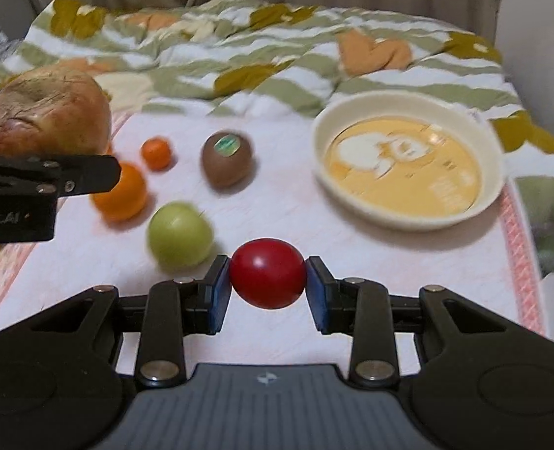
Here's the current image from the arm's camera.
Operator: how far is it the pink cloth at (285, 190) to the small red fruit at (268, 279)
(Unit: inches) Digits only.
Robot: 8.9
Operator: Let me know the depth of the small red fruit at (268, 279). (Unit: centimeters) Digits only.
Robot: 13.1
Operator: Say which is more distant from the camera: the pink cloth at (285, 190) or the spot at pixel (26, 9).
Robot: spot at pixel (26, 9)
